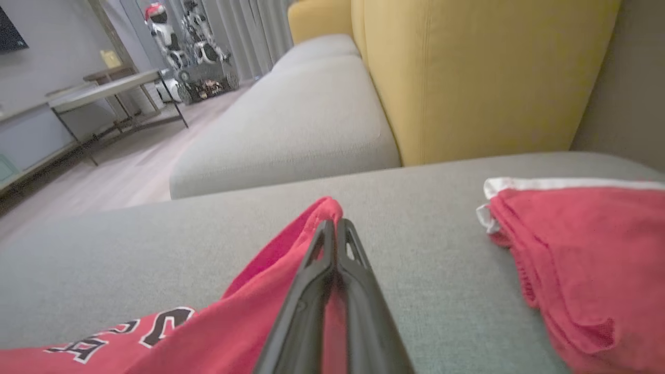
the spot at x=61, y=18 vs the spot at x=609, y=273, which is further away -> the spot at x=61, y=18
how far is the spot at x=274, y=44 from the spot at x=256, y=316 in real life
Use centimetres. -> 391 centimetres
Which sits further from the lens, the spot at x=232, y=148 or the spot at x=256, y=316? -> the spot at x=232, y=148
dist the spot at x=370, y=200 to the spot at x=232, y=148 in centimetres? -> 44 centimetres
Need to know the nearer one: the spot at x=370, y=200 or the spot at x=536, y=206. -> the spot at x=536, y=206
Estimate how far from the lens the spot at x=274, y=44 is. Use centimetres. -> 328 centimetres
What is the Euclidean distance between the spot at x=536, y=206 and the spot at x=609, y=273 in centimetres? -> 6 centimetres
